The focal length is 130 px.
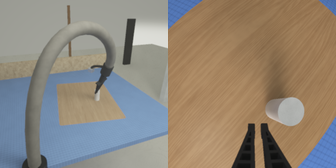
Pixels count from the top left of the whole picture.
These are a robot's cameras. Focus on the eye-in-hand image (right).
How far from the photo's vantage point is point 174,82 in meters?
0.20

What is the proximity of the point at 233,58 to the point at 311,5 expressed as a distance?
8.95 inches

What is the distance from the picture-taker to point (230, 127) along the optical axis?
19.6 centimetres

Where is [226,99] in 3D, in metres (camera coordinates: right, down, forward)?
(-0.040, 0.025, 0.201)

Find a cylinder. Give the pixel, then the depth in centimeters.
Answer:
(285, 110), 13.8 centimeters

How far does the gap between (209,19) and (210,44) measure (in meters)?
0.06

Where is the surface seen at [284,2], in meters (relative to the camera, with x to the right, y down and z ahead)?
(0.071, -0.177, 0.242)

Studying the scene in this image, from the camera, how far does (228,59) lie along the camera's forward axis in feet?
0.69

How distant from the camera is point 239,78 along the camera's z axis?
20.8 centimetres

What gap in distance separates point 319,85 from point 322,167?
16.7 centimetres

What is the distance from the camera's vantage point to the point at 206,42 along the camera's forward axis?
0.694ft

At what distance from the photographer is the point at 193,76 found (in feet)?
0.66

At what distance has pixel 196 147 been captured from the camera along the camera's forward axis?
0.18 m

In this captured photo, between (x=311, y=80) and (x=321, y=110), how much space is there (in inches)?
2.32

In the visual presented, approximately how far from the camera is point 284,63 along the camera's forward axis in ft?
0.72
